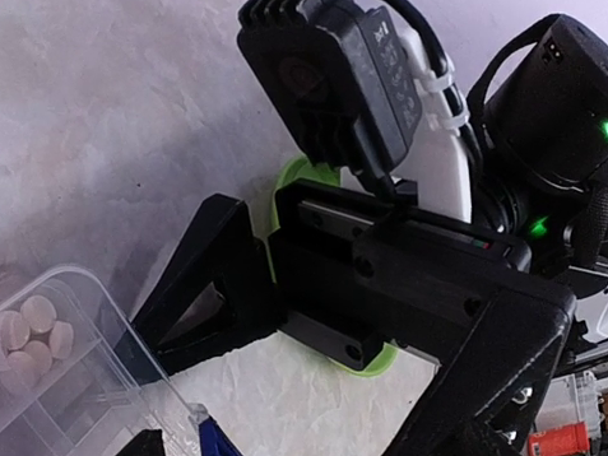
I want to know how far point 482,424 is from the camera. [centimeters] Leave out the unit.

8.8

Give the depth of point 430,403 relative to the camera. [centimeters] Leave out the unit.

9.5

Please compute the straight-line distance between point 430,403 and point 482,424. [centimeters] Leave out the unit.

1.3

